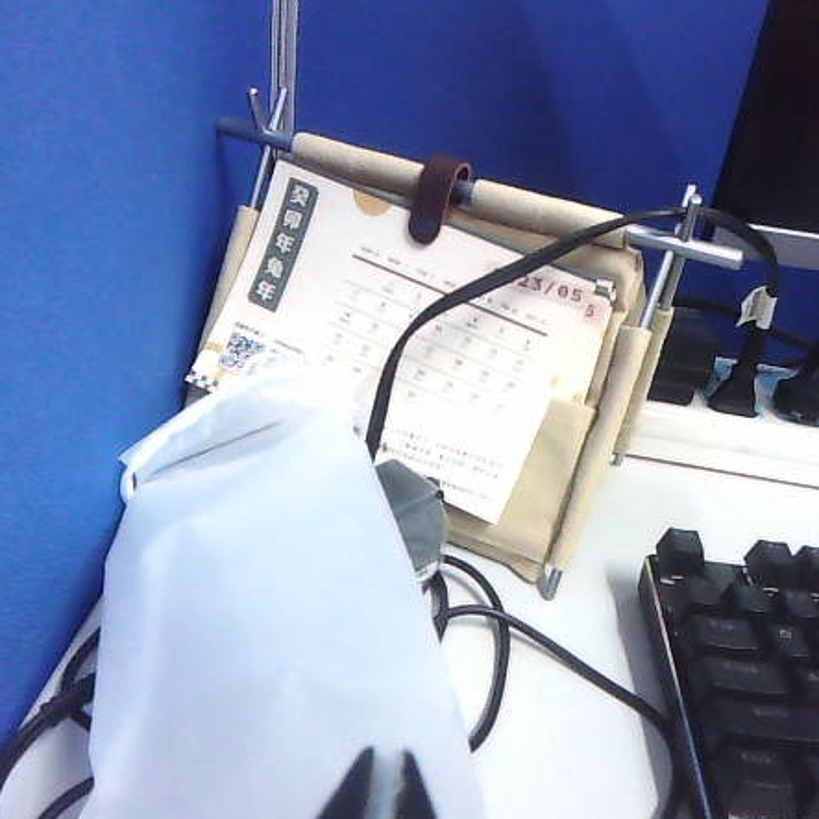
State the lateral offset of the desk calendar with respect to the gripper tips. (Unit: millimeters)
Left 54 mm.
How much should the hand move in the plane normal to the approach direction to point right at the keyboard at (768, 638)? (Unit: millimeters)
Right 117 mm; down 137 mm.
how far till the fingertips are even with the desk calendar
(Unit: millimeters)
Around 300 mm.
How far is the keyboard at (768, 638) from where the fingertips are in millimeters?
Around 246 mm.
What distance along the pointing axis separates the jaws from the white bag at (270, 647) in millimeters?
Around 111 mm.
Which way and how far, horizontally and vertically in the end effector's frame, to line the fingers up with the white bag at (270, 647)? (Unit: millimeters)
Left 47 mm; down 88 mm.
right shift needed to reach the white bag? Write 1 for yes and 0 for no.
0
